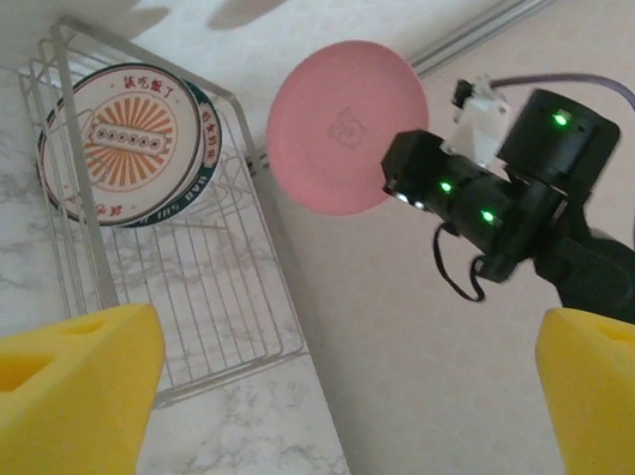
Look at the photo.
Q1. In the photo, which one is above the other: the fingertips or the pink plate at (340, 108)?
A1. the pink plate at (340, 108)

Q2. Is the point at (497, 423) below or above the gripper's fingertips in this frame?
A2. below

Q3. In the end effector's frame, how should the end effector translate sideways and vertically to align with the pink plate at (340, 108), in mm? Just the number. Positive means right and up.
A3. -14, -104

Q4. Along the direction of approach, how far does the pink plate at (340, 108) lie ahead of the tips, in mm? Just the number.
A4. 408

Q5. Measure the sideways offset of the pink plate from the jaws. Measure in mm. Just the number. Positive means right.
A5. -14

